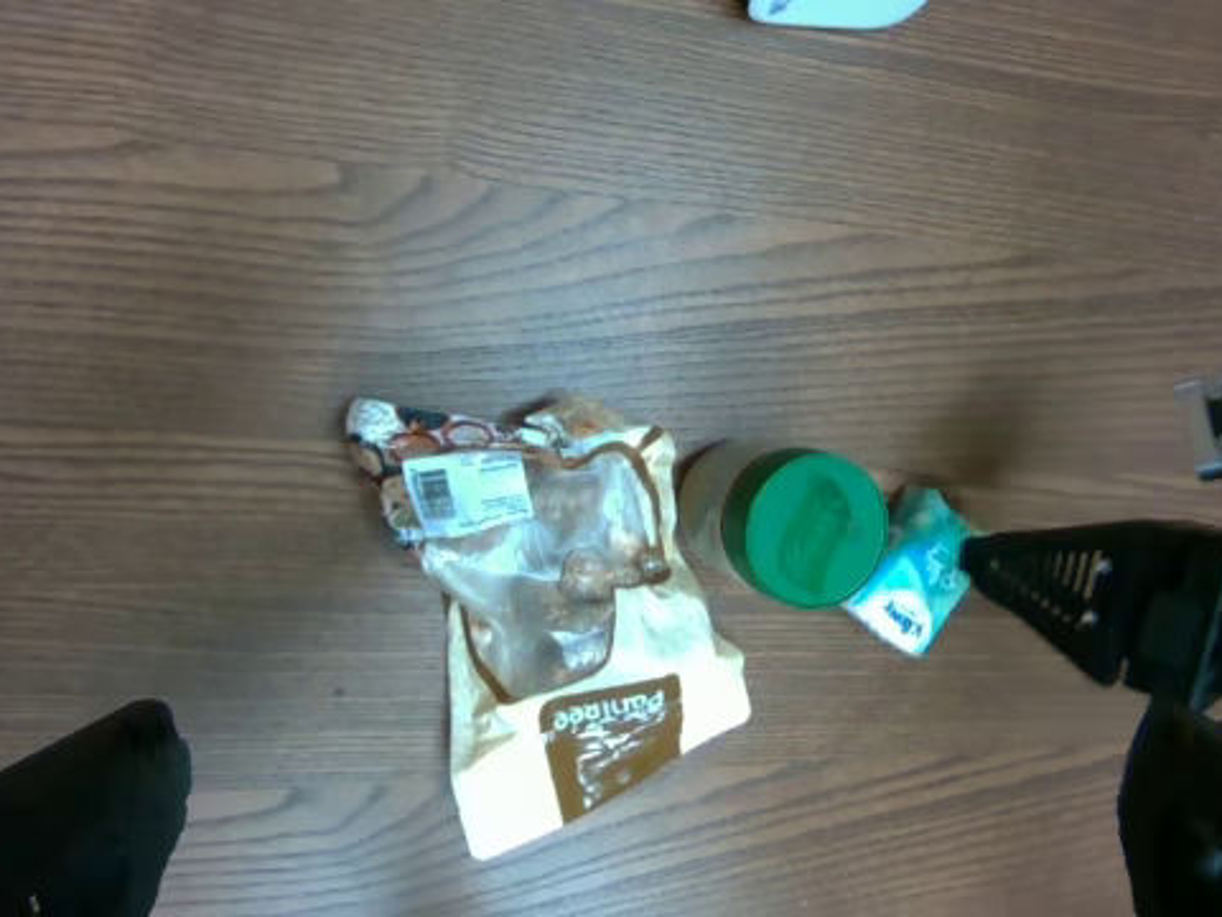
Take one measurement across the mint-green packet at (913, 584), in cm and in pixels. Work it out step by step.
True size: about 7.5 cm
Edge pixels: (884, 641), (951, 510)
Apparent size = sqrt((951 - 884)^2 + (641 - 510)^2) = 147 px
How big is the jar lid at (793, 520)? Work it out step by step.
True size: about 6.8 cm
Edge pixels: (732, 493), (876, 557)
Apparent size = sqrt((876 - 732)^2 + (557 - 493)^2) = 158 px
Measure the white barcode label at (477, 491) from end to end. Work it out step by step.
True size: about 4.8 cm
Edge pixels: (412, 501), (526, 484)
Apparent size = sqrt((526 - 412)^2 + (501 - 484)^2) = 115 px
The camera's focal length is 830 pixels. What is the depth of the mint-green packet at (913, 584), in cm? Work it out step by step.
Depth = focal length * true size / apparent size = 830 * 7.5 / 147 = 42.3 cm
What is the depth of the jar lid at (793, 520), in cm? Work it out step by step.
Depth = focal length * true size / apparent size = 830 * 6.8 / 158 = 35.7 cm
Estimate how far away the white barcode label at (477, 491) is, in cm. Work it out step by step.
Depth = focal length * true size / apparent size = 830 * 4.8 / 115 = 34.6 cm
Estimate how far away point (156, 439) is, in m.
0.355
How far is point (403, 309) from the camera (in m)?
0.375
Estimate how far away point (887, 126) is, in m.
0.426
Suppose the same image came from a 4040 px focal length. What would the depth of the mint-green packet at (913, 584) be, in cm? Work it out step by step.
Depth = focal length * true size / apparent size = 4040 * 7.5 / 147 = 206.1 cm
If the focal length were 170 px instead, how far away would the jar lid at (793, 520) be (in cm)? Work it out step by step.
Depth = focal length * true size / apparent size = 170 * 6.8 / 158 = 7.3 cm
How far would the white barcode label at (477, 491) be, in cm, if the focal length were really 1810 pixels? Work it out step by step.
Depth = focal length * true size / apparent size = 1810 * 4.8 / 115 = 75.5 cm
